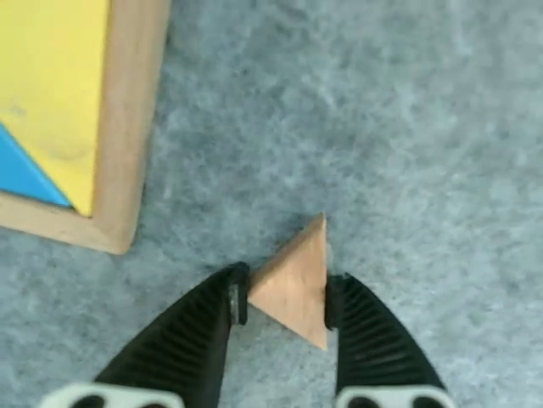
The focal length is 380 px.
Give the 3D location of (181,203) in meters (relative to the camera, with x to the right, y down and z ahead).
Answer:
(-0.027, 0.000, 0.103)

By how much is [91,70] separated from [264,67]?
3.7cm

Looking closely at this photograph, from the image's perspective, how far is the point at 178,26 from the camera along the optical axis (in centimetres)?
8.3

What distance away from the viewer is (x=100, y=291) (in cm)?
11.9

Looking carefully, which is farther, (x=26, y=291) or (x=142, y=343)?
(x=26, y=291)

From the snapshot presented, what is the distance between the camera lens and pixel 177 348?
0.087 m

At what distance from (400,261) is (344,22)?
0.065m

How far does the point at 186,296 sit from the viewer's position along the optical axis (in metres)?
0.100

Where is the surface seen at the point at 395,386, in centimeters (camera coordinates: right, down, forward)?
(2.3, 3.7, 7.7)

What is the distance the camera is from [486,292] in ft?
0.371

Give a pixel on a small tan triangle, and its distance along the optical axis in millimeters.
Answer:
[297,272], 101 millimeters

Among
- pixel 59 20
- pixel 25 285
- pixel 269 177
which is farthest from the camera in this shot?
pixel 25 285

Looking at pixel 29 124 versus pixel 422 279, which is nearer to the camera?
pixel 29 124

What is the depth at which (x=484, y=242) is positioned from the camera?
0.105m

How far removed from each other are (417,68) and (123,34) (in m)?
0.063

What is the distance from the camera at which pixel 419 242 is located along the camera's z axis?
106 mm

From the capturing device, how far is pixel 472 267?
4.30 inches

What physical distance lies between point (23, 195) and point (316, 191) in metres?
0.073
